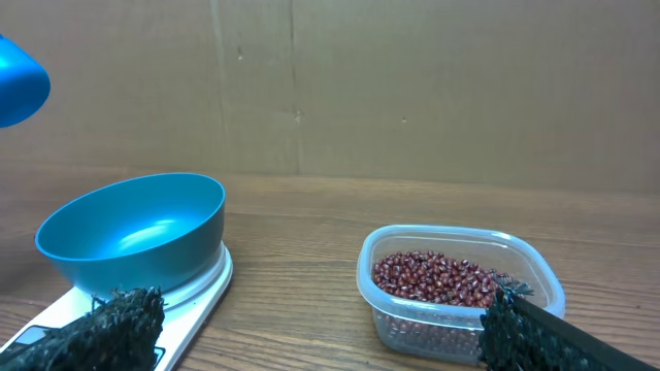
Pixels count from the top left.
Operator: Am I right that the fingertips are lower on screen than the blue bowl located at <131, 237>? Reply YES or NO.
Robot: YES
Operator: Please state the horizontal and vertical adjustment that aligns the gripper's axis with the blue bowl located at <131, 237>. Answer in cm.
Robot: left: 22.9 cm, then down: 14.6 cm
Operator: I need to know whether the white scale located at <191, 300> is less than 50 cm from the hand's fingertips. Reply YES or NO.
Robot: YES
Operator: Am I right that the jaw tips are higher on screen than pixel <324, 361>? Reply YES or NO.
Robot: YES
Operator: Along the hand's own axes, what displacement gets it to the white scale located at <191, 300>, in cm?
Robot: left: 13.3 cm, then down: 16.6 cm, then forward: 17.4 cm
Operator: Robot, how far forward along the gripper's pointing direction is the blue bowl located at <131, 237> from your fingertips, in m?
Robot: 0.252 m
